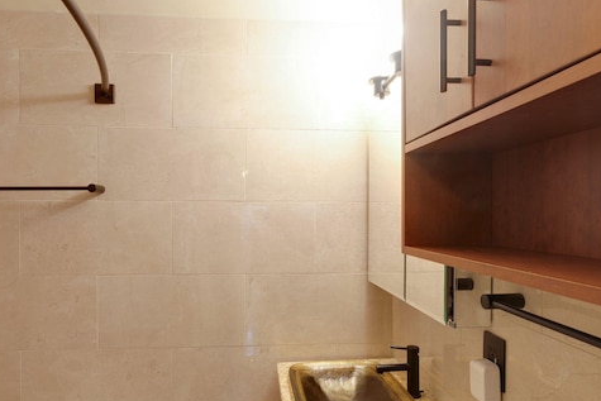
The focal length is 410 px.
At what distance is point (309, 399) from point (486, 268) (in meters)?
1.13

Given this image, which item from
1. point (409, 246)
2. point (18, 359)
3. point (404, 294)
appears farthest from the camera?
point (18, 359)

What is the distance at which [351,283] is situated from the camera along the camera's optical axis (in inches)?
72.3

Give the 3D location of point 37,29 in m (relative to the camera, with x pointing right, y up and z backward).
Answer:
(-1.13, 0.73, -1.74)

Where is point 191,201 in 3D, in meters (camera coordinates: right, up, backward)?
(-0.48, -0.01, -1.77)

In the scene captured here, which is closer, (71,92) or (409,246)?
(409,246)

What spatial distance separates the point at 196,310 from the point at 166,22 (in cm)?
127

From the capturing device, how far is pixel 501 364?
108 cm

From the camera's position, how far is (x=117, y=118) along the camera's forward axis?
1.75 metres

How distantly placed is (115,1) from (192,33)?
12.6 inches

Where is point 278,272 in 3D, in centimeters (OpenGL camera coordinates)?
(-10, -32, -180)

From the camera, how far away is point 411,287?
4.32 ft

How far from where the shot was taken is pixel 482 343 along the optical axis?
1.17 m

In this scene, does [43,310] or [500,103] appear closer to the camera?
[500,103]

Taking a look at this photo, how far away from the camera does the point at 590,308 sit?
79 cm

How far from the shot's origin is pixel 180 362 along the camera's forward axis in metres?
1.73

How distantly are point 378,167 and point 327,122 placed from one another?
0.35 m

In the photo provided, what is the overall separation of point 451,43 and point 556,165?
34 centimetres

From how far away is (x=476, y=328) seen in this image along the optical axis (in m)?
1.18

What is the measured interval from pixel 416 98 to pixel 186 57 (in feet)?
3.88

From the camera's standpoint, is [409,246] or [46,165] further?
[46,165]

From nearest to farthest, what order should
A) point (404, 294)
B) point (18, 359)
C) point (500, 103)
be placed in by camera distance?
point (500, 103) → point (404, 294) → point (18, 359)

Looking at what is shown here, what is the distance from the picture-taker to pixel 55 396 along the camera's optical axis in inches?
65.9
